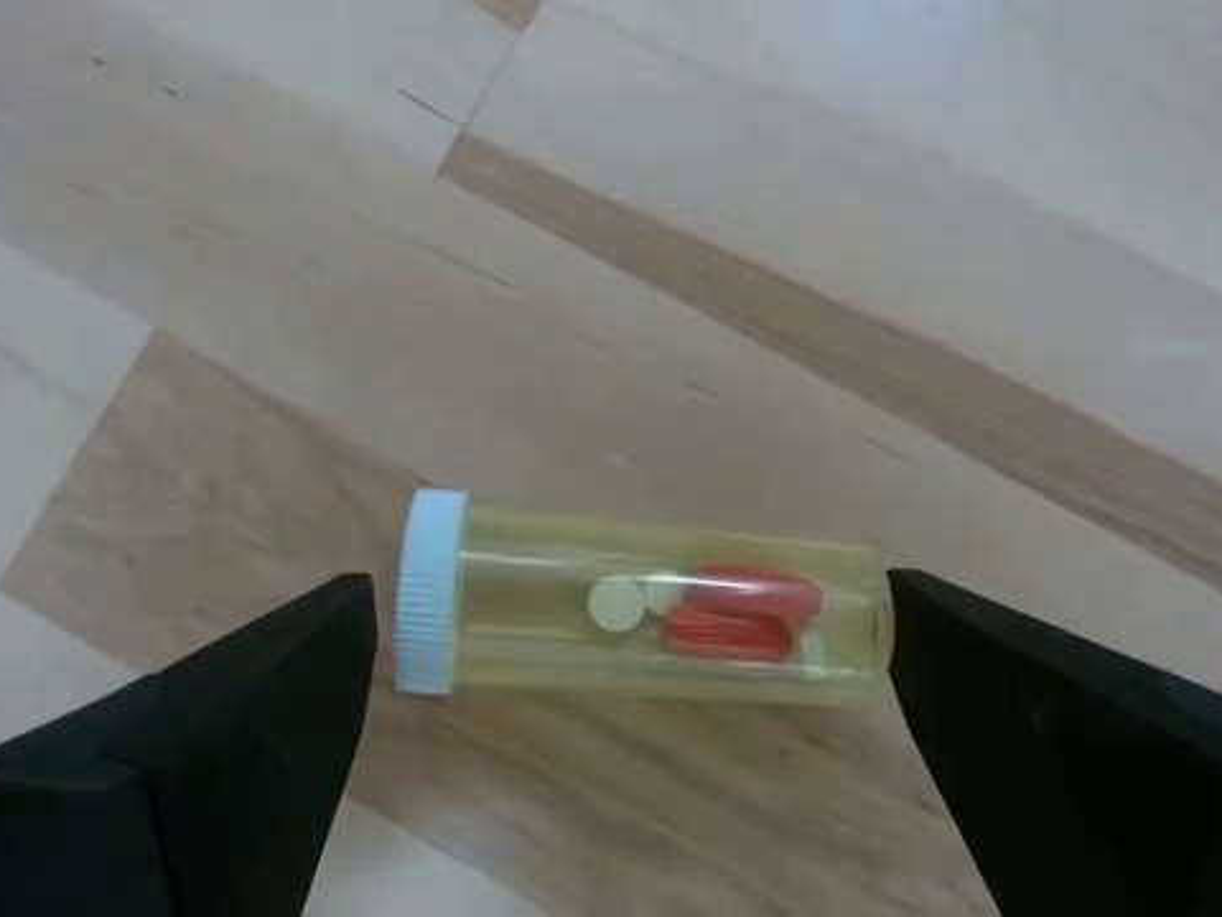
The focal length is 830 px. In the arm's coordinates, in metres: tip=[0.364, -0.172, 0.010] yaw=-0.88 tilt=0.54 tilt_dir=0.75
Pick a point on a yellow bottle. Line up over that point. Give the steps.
Yellow bottle: at (563, 602)
Where the gripper would land: (637, 610)
Gap right in the picture ≈ -0.011 m
Gap up in the picture ≈ 0.001 m
Picture right, in the arm's axes = (cos(yaw), sin(yaw)) = (cos(-0.88), sin(-0.88)) = (0.637, -0.771)
Picture up, in the arm's axes = (-sin(yaw), cos(yaw)) = (0.771, 0.637)
Move = gap right * picture right + gap up * picture up = -0.011 * (0.637, -0.771) + 0.001 * (0.771, 0.637) = (-0.006, 0.009) m
Target = tip + move = (0.364, -0.172) + (-0.006, 0.009) = (0.358, -0.163) m
Distance to move = sqrt((-0.006)^2 + 0.009^2) = 0.011 m
Lined up to begin with (within 0.02 m)? 0.011 < 0.02, so yes
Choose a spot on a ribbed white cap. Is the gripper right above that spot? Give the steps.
Ribbed white cap: at (428, 582)
Where the gripper would land: (637, 610)
Gap right in the picture ≈ -0.027 m
Gap up in the picture ≈ 0.003 m
Picture right, in the arm's axes = (cos(yaw), sin(yaw)) = (cos(-0.88), sin(-0.88)) = (0.637, -0.771)
Picture up, in the arm's axes = (-sin(yaw), cos(yaw)) = (0.771, 0.637)
Move = gap right * picture right + gap up * picture up = -0.027 * (0.637, -0.771) + 0.003 * (0.771, 0.637) = (-0.015, 0.023) m
Target = tip + move = (0.364, -0.172) + (-0.015, 0.023) = (0.349, -0.149) m
Distance to move = sqrt((-0.015)^2 + 0.023^2) = 0.027 m
Lined up (within 0.02 m)? 0.027 >= 0.02, so no
